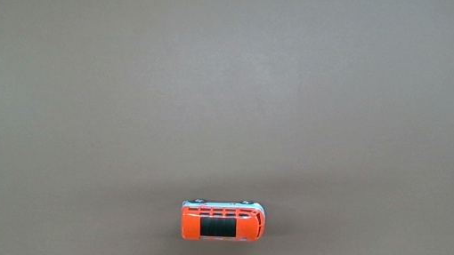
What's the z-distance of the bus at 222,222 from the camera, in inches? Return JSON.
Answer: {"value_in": 18.9}
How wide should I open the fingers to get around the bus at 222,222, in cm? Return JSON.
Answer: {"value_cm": 5.3}
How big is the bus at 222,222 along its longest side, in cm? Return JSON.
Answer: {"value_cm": 11.8}
